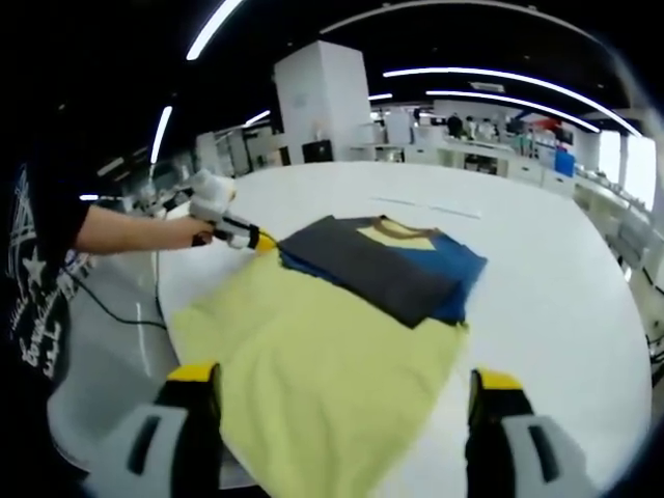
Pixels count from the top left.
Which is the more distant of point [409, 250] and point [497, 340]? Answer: Point [409, 250].
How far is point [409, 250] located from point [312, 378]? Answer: 24.0 cm.
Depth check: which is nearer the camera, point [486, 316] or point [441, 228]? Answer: Point [486, 316].
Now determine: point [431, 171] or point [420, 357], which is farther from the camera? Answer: Point [431, 171].
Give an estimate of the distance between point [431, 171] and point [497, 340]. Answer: 85.8 cm.
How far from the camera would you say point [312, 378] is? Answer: 18.7 cm.
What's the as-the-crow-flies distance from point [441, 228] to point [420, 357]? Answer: 29.3 cm.
